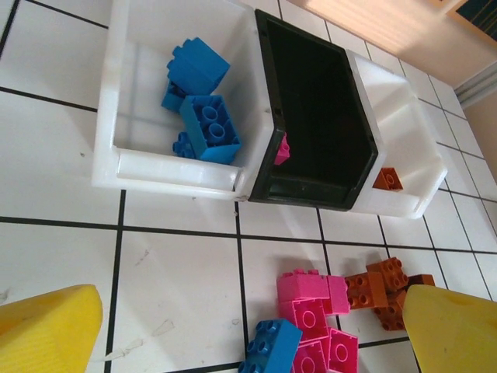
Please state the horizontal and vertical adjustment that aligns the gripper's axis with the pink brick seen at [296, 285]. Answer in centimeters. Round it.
To center the pink brick seen at [296, 285] on the tool axis, the gripper moves 4cm to the right and 11cm down.
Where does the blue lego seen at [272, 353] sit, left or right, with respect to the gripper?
Looks like right.
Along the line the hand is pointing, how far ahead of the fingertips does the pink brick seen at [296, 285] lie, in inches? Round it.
I'd say 5in.
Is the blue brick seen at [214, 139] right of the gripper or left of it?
That's left.
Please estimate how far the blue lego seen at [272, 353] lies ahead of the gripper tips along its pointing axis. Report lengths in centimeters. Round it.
7cm in the pointing direction.
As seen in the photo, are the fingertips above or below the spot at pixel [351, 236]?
The fingertips appear below the spot at pixel [351, 236] in the photo.
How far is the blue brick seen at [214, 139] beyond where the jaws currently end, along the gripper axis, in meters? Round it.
Estimated 0.16m.
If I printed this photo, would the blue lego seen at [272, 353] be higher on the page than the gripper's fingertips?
No.
